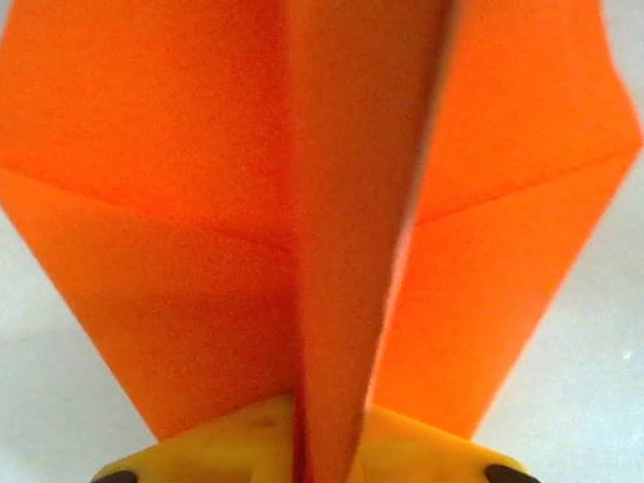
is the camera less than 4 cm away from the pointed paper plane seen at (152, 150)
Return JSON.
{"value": false}

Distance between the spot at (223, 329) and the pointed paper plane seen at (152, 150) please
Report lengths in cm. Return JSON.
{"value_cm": 3.4}

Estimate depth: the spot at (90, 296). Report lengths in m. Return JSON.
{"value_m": 0.087}

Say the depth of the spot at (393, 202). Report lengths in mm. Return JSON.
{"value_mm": 84}

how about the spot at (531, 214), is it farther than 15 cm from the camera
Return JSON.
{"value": false}

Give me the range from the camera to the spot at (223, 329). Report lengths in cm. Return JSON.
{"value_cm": 8.9}

